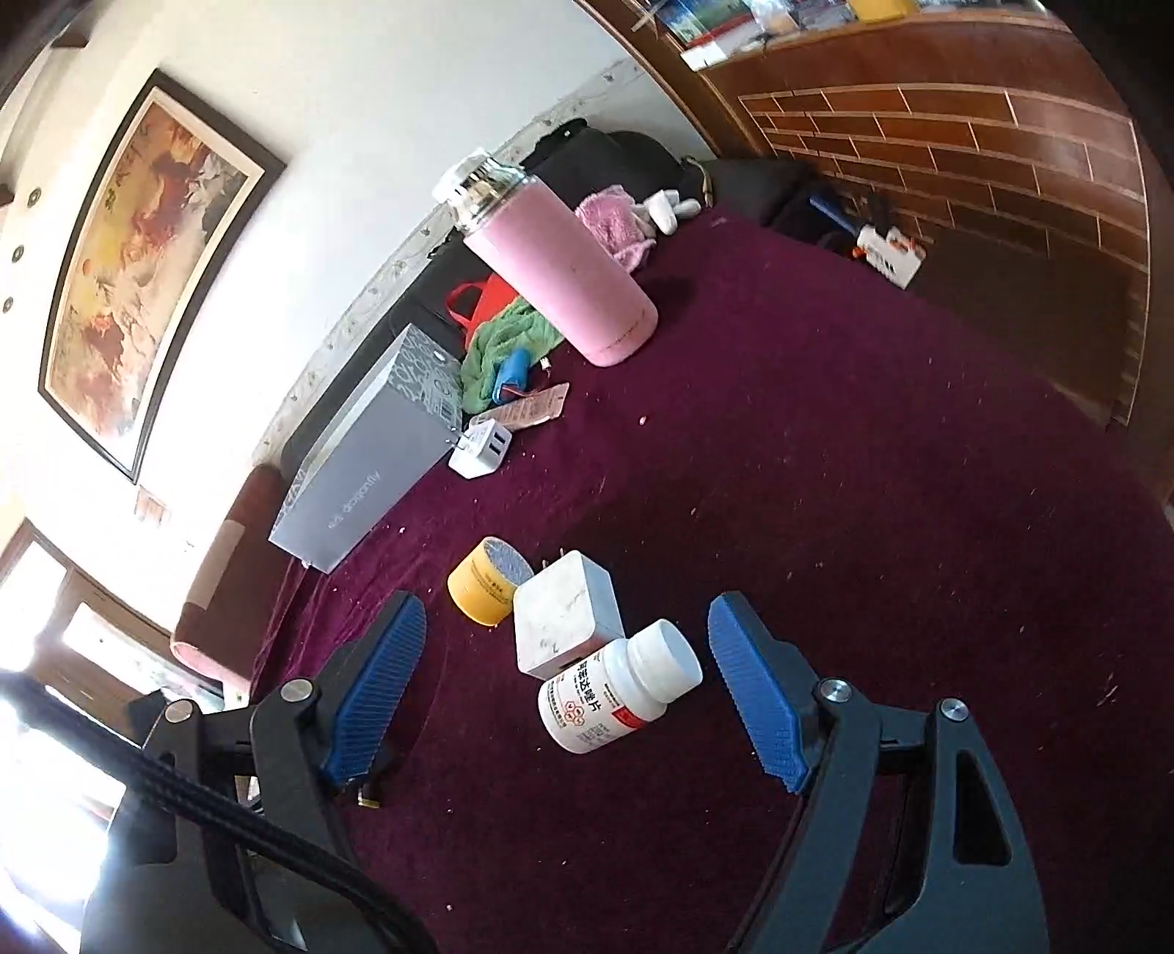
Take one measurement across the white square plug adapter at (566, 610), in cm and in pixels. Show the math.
Actual span ~ 5.1 cm
Edges: (515, 640), (612, 584)
Span in pixels = sqrt((612 - 515)**2 + (640 - 584)**2) = 112 px
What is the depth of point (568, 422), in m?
0.317
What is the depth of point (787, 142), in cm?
71.3
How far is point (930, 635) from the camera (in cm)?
9.8
